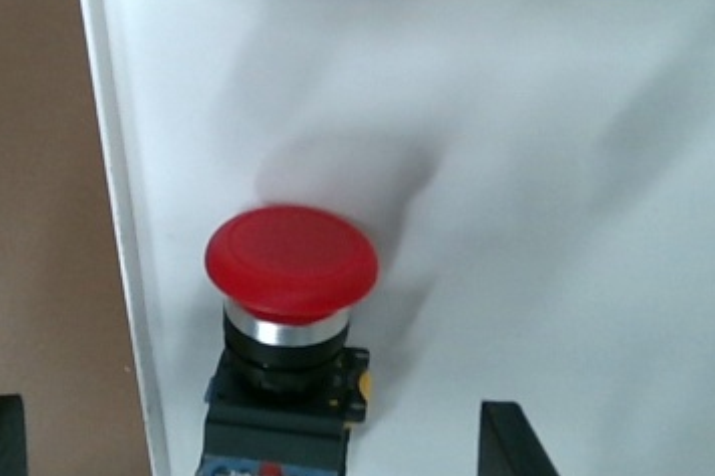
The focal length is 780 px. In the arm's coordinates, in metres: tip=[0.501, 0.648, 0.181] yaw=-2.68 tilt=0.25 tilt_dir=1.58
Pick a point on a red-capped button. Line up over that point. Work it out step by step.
Red-capped button: pixel (294, 264)
Where the gripper would land: (267, 384)
Gap right in the image ≈ 0.006 m
Gap up in the image ≈ 0.027 m
Image right, in the arm's axes = (cos(yaw), sin(yaw)) = (cos(-2.68), sin(-2.68)) = (-0.895, -0.445)
Image up, in the arm's axes = (-sin(yaw), cos(yaw)) = (0.445, -0.895)
Move = gap right × image right + gap up × image up = 0.006 × (-0.895, -0.445) + 0.027 × (0.445, -0.895) = (0.007, -0.027) m
Goal = tip + move = (0.501, 0.648) + (0.007, -0.027) = (0.508, 0.621) m
Length of the move = √(0.007² + (-0.027)²) = 0.028 m
Lined up to begin with (within 0.02 m)? 0.028 ≥ 0.02, so no
